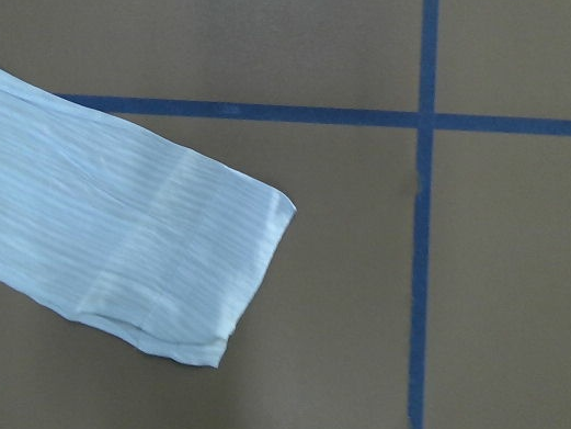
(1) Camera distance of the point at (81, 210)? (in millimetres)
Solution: 307
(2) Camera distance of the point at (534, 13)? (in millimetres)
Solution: 321
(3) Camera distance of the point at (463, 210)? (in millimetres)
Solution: 319
